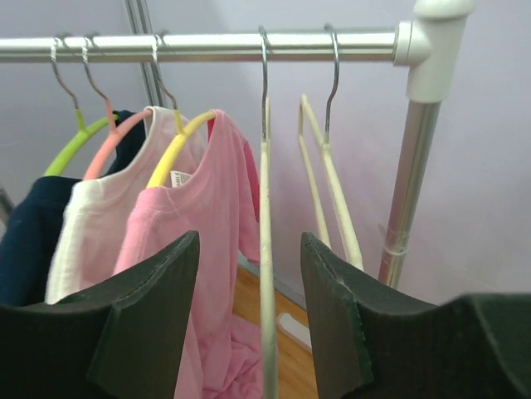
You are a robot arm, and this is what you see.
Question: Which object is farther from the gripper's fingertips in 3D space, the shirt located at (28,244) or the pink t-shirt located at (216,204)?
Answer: The pink t-shirt

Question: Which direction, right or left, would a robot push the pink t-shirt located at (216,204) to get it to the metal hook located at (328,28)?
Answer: Right

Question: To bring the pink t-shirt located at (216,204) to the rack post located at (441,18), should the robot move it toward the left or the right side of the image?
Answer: Right

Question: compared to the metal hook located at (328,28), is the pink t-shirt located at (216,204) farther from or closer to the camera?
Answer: Farther

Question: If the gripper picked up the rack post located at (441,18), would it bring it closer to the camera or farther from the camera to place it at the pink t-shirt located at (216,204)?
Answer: Farther

